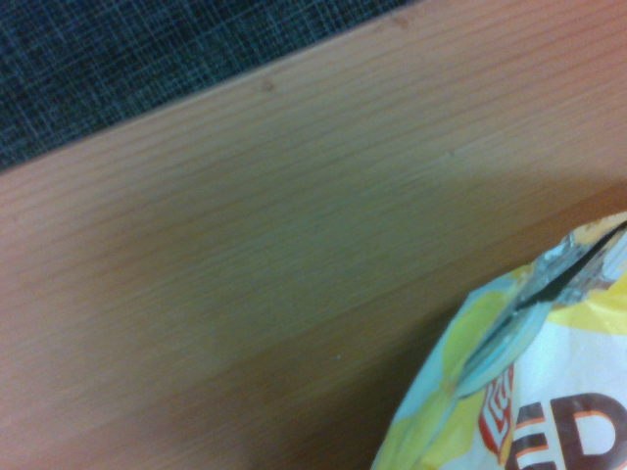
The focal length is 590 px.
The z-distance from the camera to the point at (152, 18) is 55.1 centimetres.
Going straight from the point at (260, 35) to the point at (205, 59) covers 5.7 centimetres.
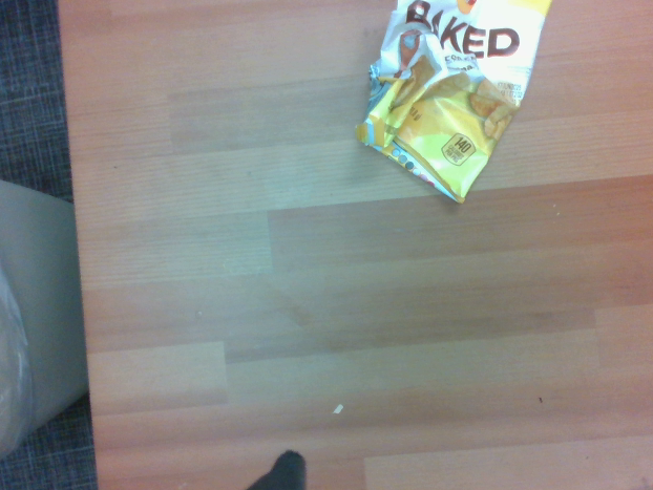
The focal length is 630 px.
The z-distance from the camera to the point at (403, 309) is 42.4 centimetres.
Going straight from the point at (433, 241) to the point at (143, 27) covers 24.1 centimetres.
